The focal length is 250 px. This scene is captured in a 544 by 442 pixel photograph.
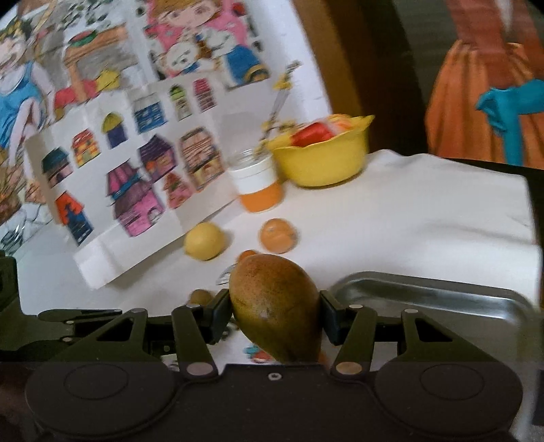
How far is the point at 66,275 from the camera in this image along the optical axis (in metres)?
0.29

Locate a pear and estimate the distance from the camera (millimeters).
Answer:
[277,308], 116 millimeters

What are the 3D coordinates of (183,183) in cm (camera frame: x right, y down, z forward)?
(-14.9, -8.3, 39.6)

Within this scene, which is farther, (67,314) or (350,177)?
(350,177)

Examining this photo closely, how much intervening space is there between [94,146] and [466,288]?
0.47m

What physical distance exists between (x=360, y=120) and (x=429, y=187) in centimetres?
20.3

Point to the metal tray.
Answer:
(442,299)

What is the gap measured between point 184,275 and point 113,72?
1.141 ft

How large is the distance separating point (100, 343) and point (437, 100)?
77.9 centimetres

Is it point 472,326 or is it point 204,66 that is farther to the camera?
point 204,66

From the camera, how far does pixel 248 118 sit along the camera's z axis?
1.561 feet

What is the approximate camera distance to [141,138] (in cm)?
32.9

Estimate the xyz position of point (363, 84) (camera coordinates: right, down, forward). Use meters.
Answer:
(0.209, -0.347, 0.493)

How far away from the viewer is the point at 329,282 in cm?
26.6

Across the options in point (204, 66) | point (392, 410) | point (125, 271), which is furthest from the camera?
point (204, 66)

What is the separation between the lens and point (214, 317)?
0.342ft

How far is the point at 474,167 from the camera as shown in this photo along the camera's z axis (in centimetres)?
35.4

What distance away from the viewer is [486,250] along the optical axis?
0.663 feet

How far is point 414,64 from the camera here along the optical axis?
1.607ft
